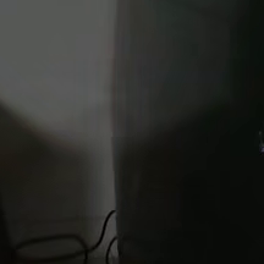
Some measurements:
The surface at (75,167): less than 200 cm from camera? yes
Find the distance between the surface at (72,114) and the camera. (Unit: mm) That's 824 mm.
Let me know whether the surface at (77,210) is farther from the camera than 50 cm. yes
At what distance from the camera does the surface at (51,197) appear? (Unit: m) Maybe 0.895 m.
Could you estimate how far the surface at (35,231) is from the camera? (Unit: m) Depth: 0.923 m.
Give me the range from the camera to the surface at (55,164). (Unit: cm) The camera is 86.3 cm from the surface at (55,164).
